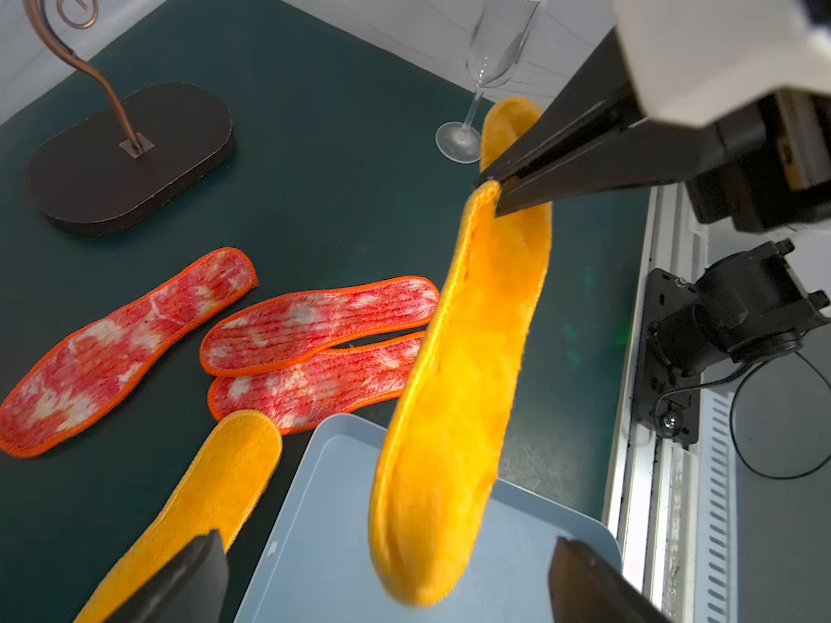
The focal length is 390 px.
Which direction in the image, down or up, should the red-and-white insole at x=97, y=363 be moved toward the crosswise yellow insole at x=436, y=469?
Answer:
down
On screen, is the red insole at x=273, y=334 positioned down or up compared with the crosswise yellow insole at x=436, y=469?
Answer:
up
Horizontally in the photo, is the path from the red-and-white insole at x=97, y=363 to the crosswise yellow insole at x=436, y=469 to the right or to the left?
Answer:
right
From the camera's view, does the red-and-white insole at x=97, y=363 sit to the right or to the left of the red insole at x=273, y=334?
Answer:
left
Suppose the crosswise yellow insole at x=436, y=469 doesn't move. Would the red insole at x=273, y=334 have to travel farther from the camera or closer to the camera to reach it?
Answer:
closer
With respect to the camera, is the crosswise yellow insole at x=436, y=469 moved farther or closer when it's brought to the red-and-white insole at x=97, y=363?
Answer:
farther
